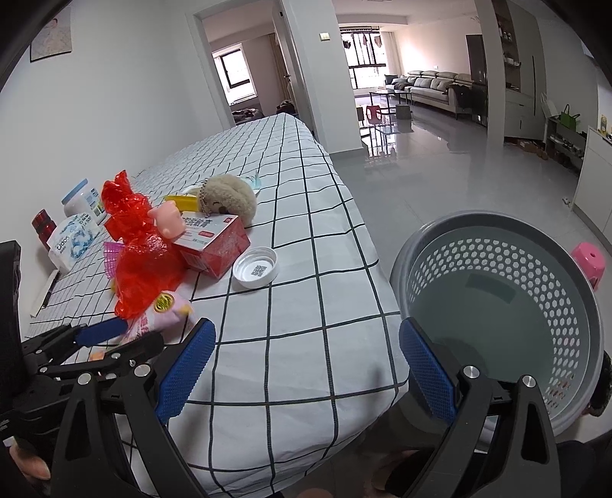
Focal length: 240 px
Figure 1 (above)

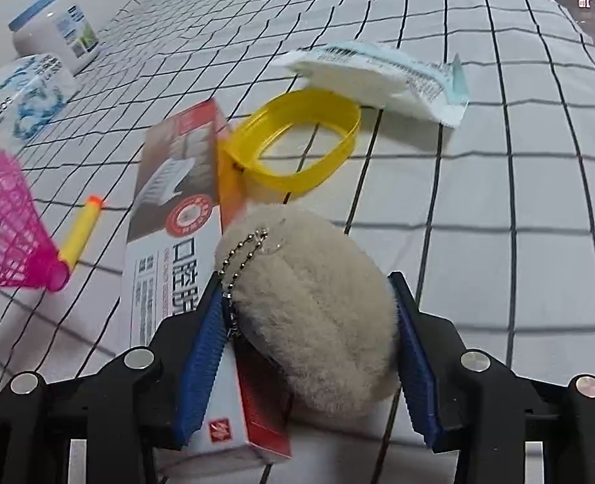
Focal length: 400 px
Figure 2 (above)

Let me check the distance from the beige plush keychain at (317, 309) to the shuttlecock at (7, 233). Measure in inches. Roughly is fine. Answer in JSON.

{"result_in": 5}

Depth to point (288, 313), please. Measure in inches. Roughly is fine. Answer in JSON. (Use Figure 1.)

{"result_in": 6}

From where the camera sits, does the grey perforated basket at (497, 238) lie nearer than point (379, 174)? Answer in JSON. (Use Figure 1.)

{"result": true}

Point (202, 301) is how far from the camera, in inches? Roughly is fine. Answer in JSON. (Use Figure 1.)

{"result_in": 7}

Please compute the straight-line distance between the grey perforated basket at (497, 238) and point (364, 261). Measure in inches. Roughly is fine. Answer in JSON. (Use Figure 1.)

{"result_in": 8}

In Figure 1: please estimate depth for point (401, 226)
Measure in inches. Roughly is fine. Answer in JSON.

{"result_in": 52}

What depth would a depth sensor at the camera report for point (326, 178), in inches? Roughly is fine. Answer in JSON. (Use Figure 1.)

{"result_in": 12}

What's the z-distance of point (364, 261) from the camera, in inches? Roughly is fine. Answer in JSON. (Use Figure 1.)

{"result_in": 7}

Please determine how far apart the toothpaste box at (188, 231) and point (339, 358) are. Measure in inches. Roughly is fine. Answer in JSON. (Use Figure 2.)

{"result_in": 4}

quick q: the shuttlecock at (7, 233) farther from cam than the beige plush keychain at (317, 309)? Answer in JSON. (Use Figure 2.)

{"result": true}

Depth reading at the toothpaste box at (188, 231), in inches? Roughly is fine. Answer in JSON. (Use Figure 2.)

{"result_in": 7}

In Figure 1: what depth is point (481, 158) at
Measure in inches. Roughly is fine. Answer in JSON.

{"result_in": 70}

